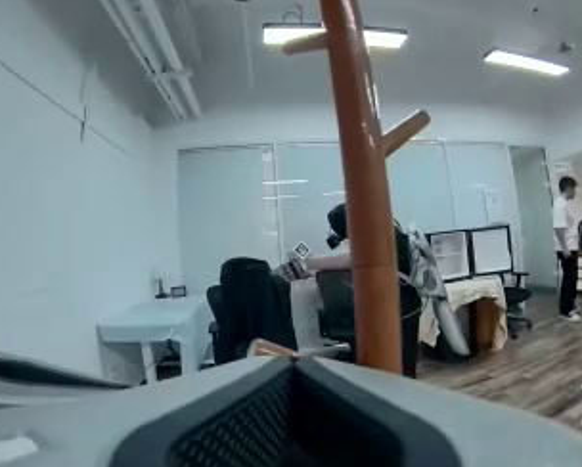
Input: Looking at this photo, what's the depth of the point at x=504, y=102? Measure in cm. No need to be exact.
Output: 359 centimetres.
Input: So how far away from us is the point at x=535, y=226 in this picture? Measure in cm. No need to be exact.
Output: 346 centimetres.
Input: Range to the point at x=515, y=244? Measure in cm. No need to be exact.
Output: 335 centimetres.
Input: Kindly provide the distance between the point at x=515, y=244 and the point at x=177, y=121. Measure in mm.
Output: 4564 millimetres.
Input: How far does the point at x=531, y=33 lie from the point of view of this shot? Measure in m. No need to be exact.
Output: 2.56 metres.
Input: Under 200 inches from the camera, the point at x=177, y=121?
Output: Yes.
